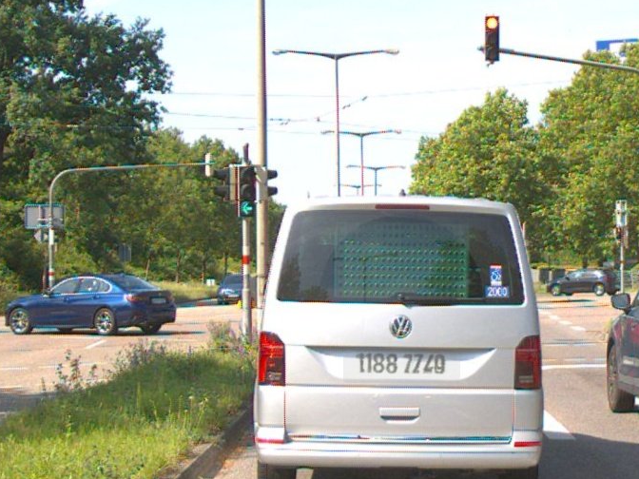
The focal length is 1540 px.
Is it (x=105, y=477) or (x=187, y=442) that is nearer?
(x=105, y=477)

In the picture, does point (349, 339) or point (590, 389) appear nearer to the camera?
point (349, 339)

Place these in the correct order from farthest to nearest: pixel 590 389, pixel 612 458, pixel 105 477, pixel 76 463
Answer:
pixel 590 389 > pixel 612 458 > pixel 76 463 > pixel 105 477

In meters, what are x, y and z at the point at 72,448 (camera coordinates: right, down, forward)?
(-1.58, 1.28, 10.02)

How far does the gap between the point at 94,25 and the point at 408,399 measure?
70047mm

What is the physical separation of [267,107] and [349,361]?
65.4 feet

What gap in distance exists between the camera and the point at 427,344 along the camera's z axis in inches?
370

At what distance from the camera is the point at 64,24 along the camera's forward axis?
249ft

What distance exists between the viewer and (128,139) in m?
80.7

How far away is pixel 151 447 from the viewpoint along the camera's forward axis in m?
10.3

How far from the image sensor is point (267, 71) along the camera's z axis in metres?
28.9

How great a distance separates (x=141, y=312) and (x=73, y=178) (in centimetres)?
3628

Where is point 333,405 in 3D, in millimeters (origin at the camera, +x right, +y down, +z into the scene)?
(84, 947, 9192)

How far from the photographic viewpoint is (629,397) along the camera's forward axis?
16.5 metres

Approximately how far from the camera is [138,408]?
13.1 meters

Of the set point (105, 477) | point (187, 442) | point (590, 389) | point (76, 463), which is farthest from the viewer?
point (590, 389)

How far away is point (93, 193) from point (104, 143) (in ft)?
9.73

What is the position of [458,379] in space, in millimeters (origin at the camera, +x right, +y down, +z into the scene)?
(833, 803, 9155)

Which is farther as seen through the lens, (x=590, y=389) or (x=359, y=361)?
(x=590, y=389)

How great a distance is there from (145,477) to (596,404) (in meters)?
9.42

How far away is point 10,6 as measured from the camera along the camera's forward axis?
74100 millimetres

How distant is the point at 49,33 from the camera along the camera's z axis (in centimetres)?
7607

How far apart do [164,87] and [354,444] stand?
7232 centimetres
